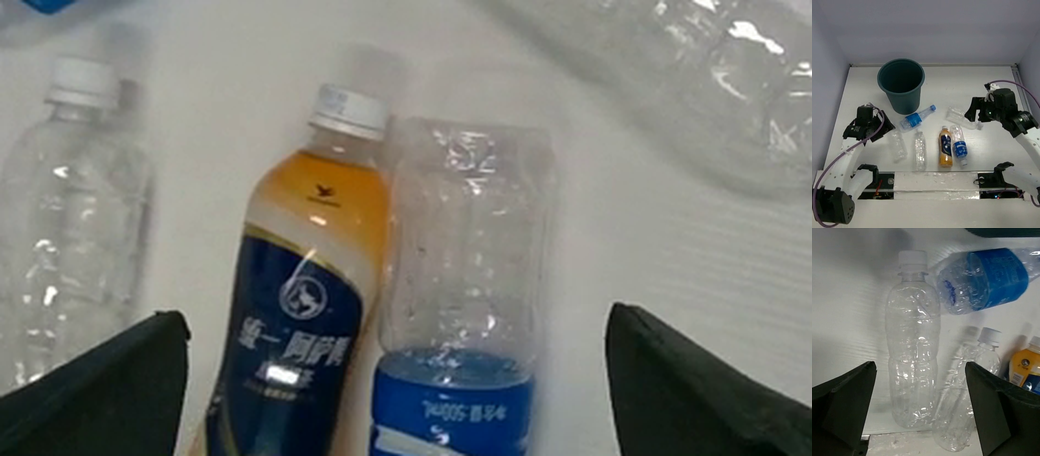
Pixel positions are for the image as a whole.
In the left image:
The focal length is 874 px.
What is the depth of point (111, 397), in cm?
11.2
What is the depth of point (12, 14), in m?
0.433
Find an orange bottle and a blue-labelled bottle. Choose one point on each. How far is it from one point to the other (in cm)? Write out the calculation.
Orange bottle: at (280, 384), depth: about 34.1 cm
Blue-labelled bottle: at (456, 384), depth: about 31.5 cm
Gap in the image plane: about 6.8 cm
Depth gap = 34.1 - 31.5 = 2.6 cm
Straight-line distance = sqrt(gap in the image plane^2 + depth gap^2) = sqrt(6.8^2 + 2.6^2) = 7.3 cm
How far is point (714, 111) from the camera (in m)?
0.316
